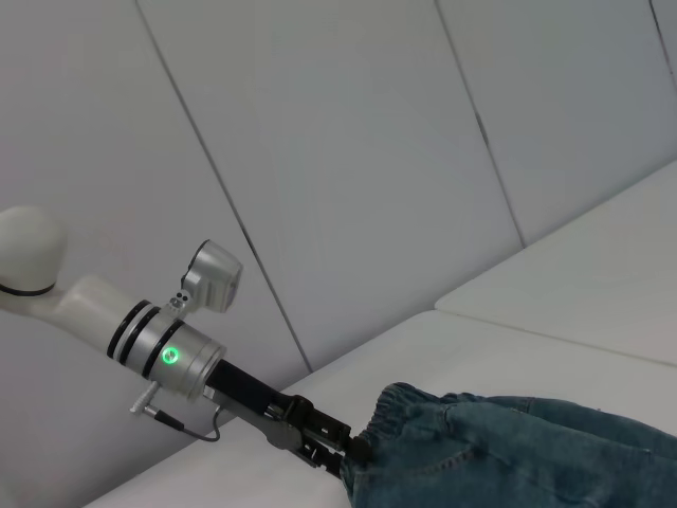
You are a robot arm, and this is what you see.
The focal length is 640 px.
the point at x=324, y=162 vs the point at x=589, y=334 closest - The point at x=589, y=334.
distance from the point at x=324, y=162 to the point at x=589, y=334 - 38.6 cm.
camera range to the point at x=148, y=179 - 75.7 cm.
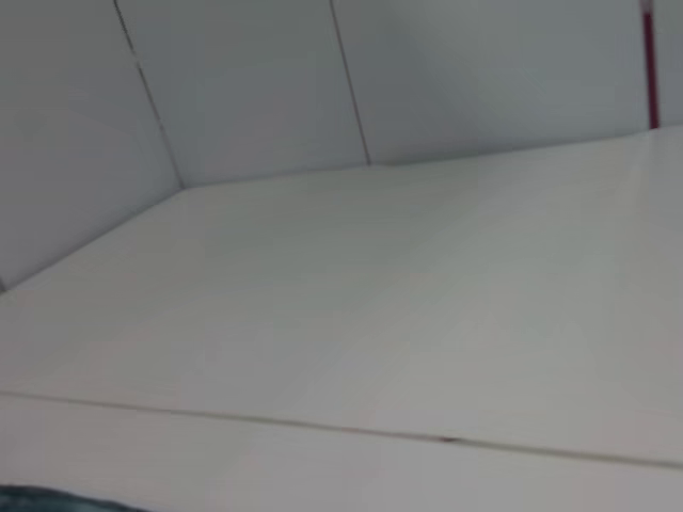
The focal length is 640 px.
the point at x=60, y=124 vs the point at x=342, y=476 closest - The point at x=342, y=476.
distance from the point at x=228, y=59 to the point at x=342, y=476 - 74.2 cm.
camera range to the point at x=369, y=129 - 92.7 cm.
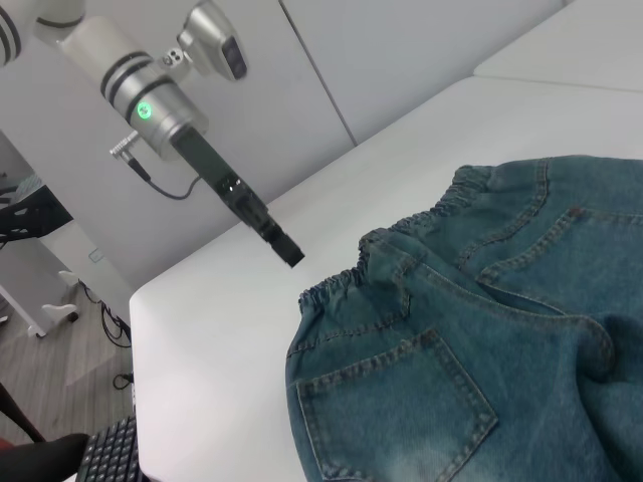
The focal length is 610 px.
the point at x=30, y=315 vs the point at x=109, y=225 closest - The point at x=109, y=225.
distance from the point at x=215, y=108 to the point at x=617, y=19 - 54.4 cm.
camera range to the point at x=539, y=277 - 45.3 cm.
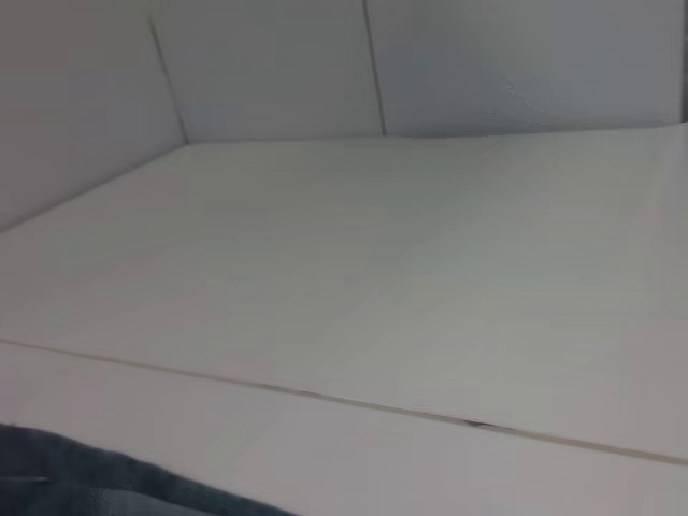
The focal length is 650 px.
the point at x=149, y=455 vs the point at x=576, y=225 closest - The point at x=149, y=455.
distance from the point at x=315, y=415 to the point at x=162, y=409 - 11.2 cm.
camera range to the point at x=162, y=409 - 44.0 cm.
